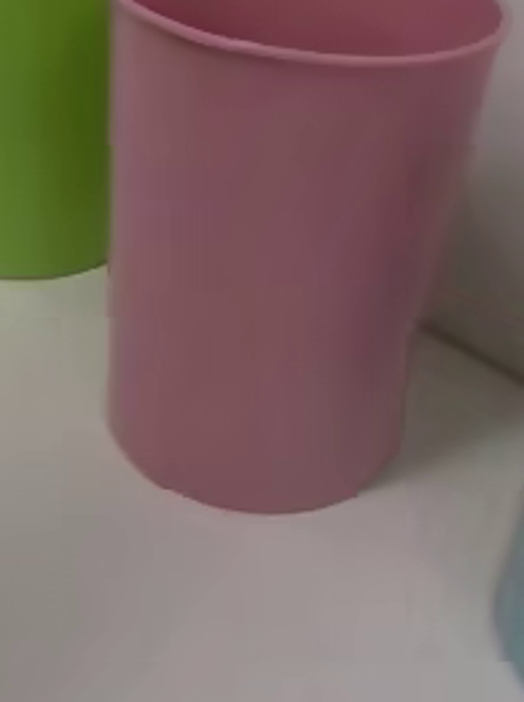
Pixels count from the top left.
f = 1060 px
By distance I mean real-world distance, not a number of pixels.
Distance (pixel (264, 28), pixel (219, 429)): 19.6 cm
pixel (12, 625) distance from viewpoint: 42.2 cm
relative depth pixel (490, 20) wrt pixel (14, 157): -15.2 cm
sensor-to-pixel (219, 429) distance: 47.0 cm
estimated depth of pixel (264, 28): 51.1 cm
